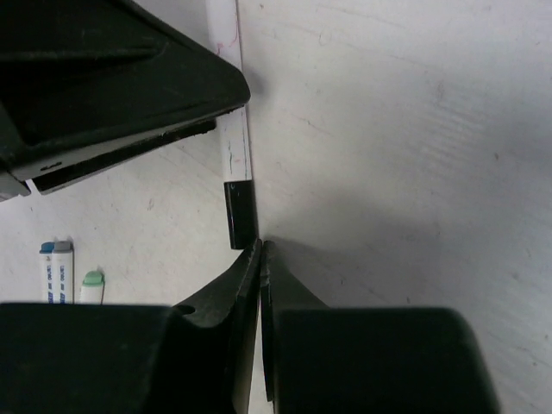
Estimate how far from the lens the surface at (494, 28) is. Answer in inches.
3.8

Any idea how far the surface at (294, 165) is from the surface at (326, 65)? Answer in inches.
1.6

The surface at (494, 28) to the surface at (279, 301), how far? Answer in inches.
3.9

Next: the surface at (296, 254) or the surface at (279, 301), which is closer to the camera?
surface at (279, 301)

